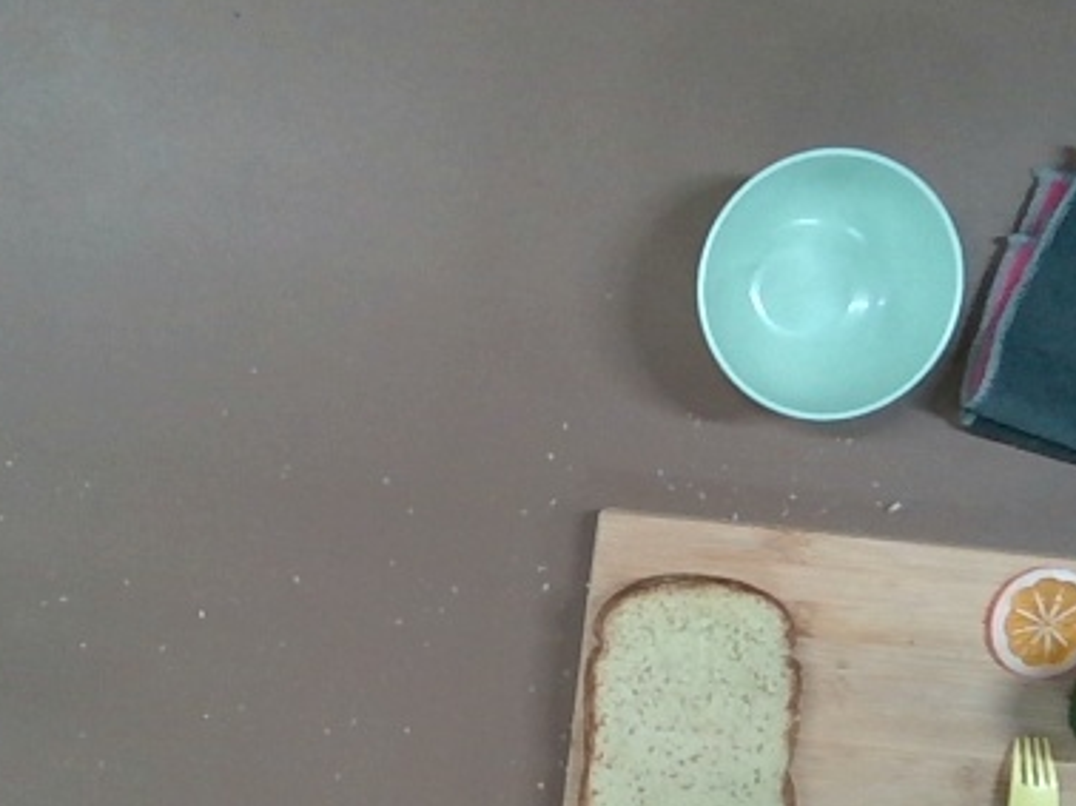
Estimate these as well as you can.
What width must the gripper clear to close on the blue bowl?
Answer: About 0.117 m, judging by the image.
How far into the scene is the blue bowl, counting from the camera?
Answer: It's about 0.532 m away.
